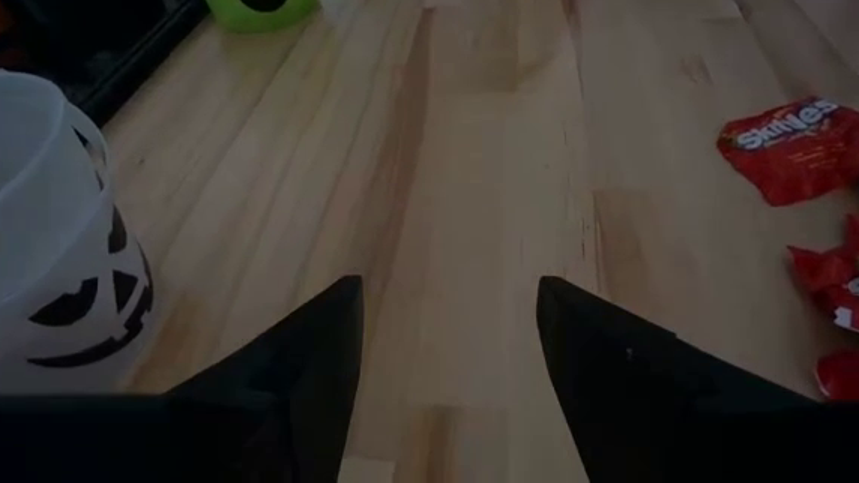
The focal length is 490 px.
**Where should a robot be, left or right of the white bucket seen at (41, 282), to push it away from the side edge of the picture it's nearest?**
Left.

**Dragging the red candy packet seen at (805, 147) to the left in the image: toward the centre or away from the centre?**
Toward the centre.

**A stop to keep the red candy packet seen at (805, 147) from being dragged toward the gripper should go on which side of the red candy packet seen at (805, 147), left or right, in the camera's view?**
Left.

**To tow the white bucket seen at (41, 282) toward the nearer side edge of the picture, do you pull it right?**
No.

